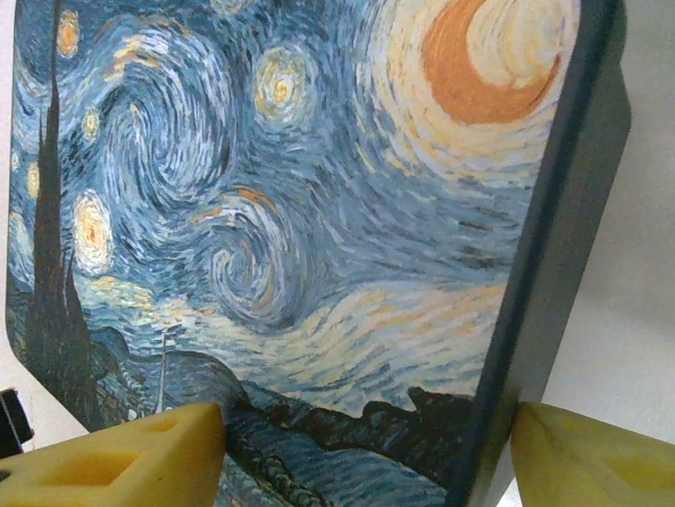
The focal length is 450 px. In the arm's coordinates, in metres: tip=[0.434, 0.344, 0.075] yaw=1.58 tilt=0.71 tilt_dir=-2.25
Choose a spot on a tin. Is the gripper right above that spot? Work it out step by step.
Tin: pixel (283, 222)
Where the gripper would land: (367, 426)
Offset right in the picture ≈ -0.008 m
Offset up in the picture ≈ 0.042 m
Picture right, in the arm's axes = (cos(yaw), sin(yaw)) = (cos(1.58), sin(1.58)) = (-0.009, 1.000)
Picture up, in the arm's axes = (-sin(yaw), cos(yaw)) = (-1.000, -0.009)
Move = offset right · picture right + offset up · picture up = -0.008 · (-0.009, 1.000) + 0.042 · (-1.000, -0.009) = (-0.042, -0.008) m
Target = tip + move = (0.434, 0.344) + (-0.042, -0.008) = (0.392, 0.336) m
Distance to move = √((-0.042)² + (-0.008)²) = 0.043 m
Lined up (within 0.02 m)? 0.043 ≥ 0.02, so no
